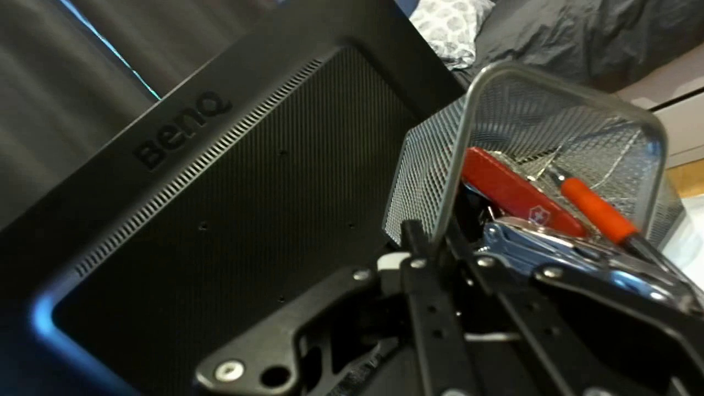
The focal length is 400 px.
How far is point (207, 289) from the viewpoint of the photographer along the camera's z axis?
0.363m

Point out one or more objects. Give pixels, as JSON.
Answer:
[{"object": "bin", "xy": [424, 174]}, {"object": "red pen", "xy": [597, 209]}]

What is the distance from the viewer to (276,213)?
1.268 ft

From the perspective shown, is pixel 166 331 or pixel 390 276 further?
pixel 166 331

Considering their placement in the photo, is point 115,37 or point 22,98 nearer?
point 22,98

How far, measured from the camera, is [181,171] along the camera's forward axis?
37.8 centimetres

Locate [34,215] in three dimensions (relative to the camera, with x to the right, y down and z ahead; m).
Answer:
(-0.274, 0.013, 0.347)

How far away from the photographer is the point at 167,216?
1.169 ft

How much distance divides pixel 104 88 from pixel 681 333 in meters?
1.413

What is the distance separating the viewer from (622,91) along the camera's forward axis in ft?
4.391

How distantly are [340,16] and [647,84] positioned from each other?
128.3cm

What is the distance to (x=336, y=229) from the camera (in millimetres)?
411

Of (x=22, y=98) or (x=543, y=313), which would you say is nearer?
(x=543, y=313)

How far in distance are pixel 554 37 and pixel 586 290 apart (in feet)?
4.647

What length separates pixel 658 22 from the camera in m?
1.088

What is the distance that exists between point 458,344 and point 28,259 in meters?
0.389

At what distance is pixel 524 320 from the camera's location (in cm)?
9.2

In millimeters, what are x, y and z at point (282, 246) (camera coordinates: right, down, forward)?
(-69, 44, 389)
